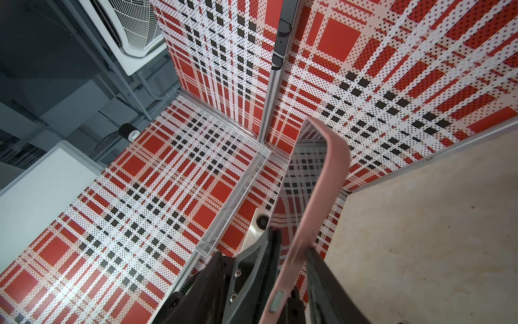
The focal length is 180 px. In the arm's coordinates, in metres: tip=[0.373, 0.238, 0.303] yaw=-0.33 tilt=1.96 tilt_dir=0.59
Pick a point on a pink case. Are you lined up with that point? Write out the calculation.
Pink case: at (303, 240)
Where the gripper would land, going straight down: (280, 278)
Error right in the picture ≈ 0.020 m
Error up in the picture ≈ -0.009 m (measured parallel to the ground, though from here the point appears above the landing spot)
Picture right, in the arm's axes = (cos(yaw), sin(yaw)) = (cos(-0.33), sin(-0.33)) = (0.946, -0.324)
Picture up, in the arm's axes = (-sin(yaw), cos(yaw)) = (0.324, 0.946)
Move = error right * picture right + error up * picture up = 0.020 * (0.946, -0.324) + (-0.009) * (0.324, 0.946) = (0.016, -0.015) m
New position = tip + move = (0.373, 0.238) + (0.016, -0.015) = (0.389, 0.223) m
Length of the move = sqrt(0.016^2 + (-0.015)^2) = 0.022 m
Lined up (within 0.02 m)? 0.022 >= 0.02, so no
